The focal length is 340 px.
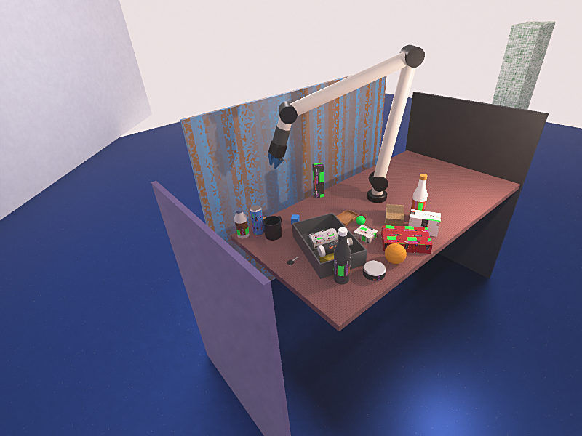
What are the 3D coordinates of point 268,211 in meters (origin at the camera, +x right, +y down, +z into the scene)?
(-0.132, -0.037, 2.004)

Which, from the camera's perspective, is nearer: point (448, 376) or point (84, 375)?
point (448, 376)

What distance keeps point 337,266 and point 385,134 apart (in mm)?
715

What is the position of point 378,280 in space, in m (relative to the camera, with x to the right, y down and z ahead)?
(0.328, 0.233, 1.265)

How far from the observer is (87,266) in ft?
8.29

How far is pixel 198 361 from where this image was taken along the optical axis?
70.86 inches

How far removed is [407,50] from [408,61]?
43mm

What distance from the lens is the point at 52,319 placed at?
211.2cm

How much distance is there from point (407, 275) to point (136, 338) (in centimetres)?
156.5

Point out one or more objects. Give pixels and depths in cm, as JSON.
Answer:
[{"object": "box", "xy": [318, 180], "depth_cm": 176.0}, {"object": "can", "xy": [257, 219], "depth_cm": 151.4}, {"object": "bottle", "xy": [342, 258], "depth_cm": 119.8}]

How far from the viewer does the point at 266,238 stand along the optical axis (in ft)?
5.04

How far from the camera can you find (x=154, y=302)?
2.18m

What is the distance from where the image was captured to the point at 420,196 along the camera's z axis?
1491mm

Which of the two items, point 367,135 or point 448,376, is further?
point 367,135

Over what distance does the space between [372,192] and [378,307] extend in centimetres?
73.7

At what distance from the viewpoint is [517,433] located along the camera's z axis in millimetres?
1420

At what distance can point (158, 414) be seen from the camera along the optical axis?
5.182 feet

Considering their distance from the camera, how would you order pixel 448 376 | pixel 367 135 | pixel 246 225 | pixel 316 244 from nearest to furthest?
pixel 316 244 → pixel 246 225 → pixel 448 376 → pixel 367 135
